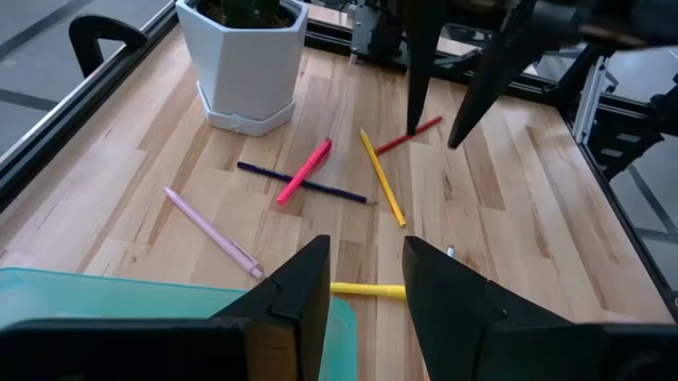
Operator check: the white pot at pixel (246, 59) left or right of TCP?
left
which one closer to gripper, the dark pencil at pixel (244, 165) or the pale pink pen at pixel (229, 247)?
pale pink pen
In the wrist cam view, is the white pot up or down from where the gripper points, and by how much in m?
0.065 up
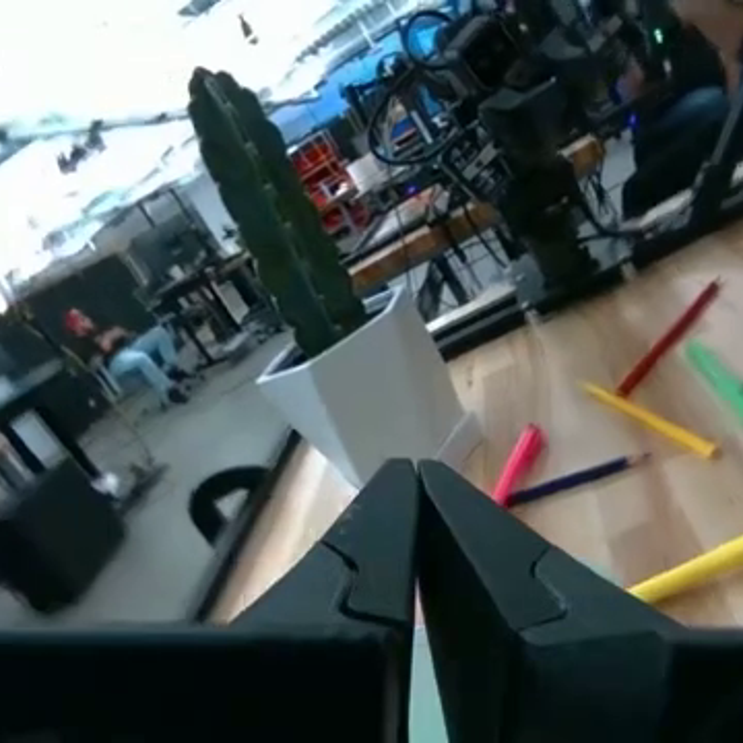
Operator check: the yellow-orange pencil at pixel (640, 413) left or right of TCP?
right
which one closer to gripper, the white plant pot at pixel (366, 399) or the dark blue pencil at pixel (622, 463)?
dark blue pencil
